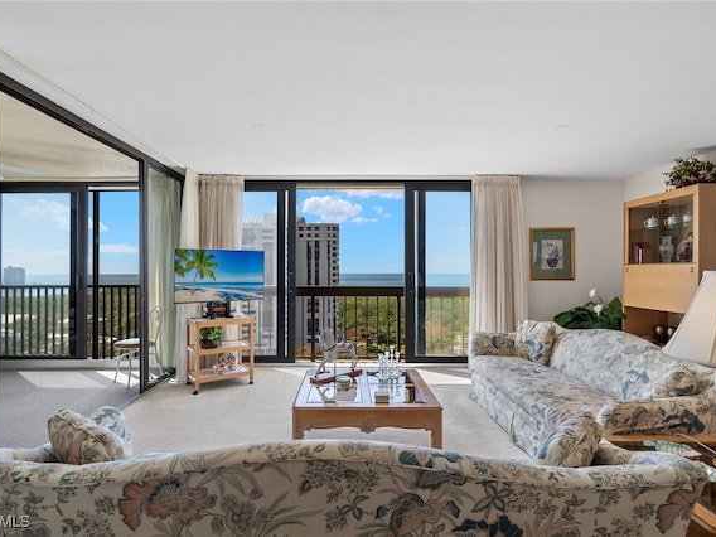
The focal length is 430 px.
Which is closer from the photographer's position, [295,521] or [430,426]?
[295,521]

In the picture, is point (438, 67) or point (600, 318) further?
point (600, 318)

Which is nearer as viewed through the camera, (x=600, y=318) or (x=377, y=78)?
(x=377, y=78)

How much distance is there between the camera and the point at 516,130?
3.53 m

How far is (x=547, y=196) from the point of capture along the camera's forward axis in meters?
5.52

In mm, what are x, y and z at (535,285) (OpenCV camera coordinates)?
(2223, 213, 5503)

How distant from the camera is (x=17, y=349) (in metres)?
4.80

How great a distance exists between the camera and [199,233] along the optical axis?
5189 mm

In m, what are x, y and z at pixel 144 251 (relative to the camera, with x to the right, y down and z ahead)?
(-2.11, -0.17, 4.21)

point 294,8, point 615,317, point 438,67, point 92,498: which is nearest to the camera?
point 92,498

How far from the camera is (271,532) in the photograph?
1.00 metres

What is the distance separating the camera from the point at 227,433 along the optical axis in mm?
3275

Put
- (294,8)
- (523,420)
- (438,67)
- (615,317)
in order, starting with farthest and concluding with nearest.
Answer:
(615,317), (523,420), (438,67), (294,8)

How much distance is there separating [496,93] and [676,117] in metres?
1.58

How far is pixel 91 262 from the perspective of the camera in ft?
17.3

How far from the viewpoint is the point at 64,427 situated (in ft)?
4.10

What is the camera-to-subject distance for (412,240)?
542 centimetres

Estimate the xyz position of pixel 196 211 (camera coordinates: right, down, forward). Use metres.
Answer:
(-1.91, -0.68, 5.06)

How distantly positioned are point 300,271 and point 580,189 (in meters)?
3.75

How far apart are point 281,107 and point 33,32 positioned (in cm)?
140

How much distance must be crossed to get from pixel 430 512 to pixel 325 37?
2.01 meters

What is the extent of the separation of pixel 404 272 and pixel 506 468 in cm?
446

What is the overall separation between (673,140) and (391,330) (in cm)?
380
